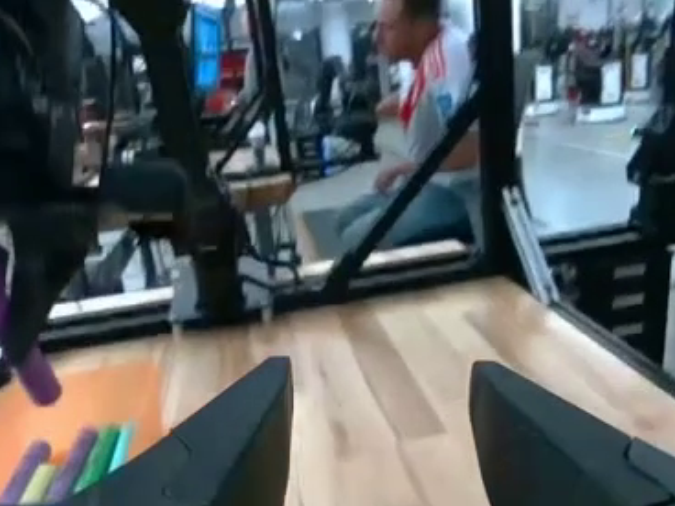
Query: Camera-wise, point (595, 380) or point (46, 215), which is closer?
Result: point (46, 215)
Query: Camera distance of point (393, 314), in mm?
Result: about 701 mm
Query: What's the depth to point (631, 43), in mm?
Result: about 4741 mm
